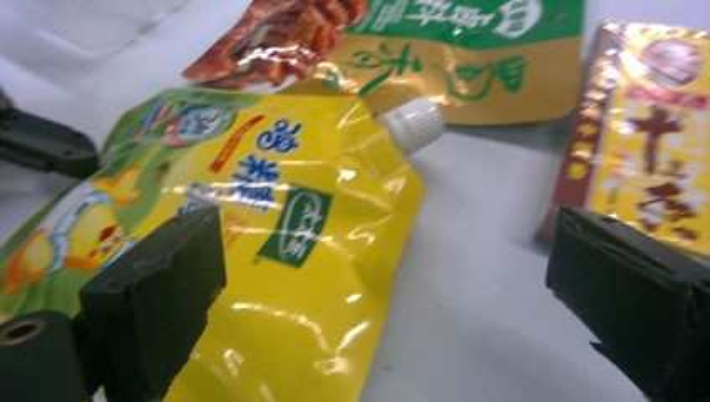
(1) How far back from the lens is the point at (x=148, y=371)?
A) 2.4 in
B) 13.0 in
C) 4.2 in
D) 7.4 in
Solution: A
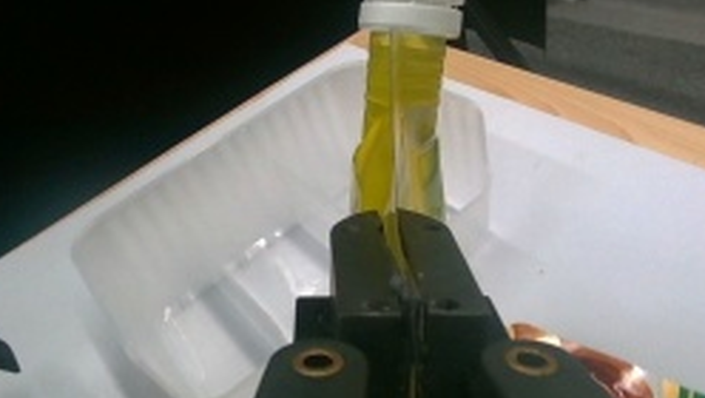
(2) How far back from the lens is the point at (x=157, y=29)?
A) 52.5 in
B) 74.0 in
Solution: A
